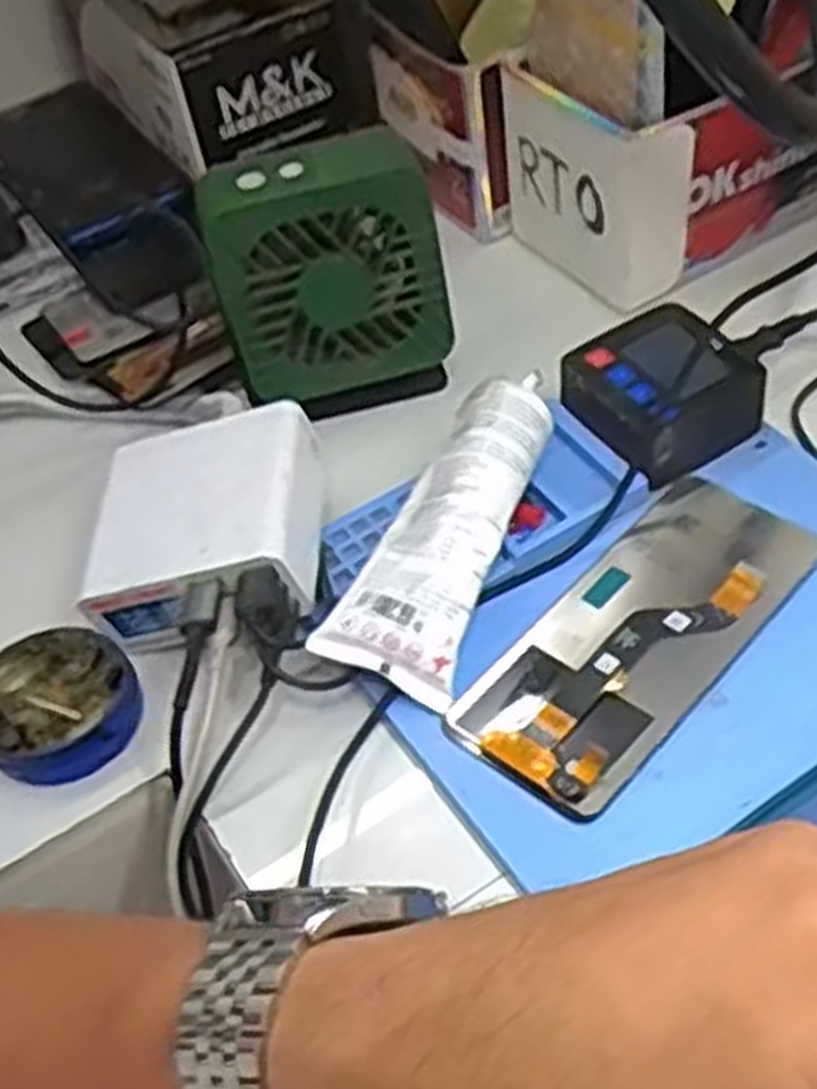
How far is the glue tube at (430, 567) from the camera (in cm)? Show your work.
Endpoints: (531, 377), (386, 681)
Real size ≈ 13.3 cm
Size in the image = √((531 − 386)² + (681 − 377)²) = 337 px
Focal length ≈ 1150 px
Depth = focal length × real size / size in the image = 1150 × 13.3 / 337 = 45.4 cm
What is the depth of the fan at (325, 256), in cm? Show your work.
Endpoints: (298, 145), (362, 411)
Real size ≈ 12.1 cm
Size in the image = √((362 − 298)² + (411 − 145)²) = 274 px
Depth = focal length × real size / size in the image = 1150 × 12.1 / 274 = 50.8 cm
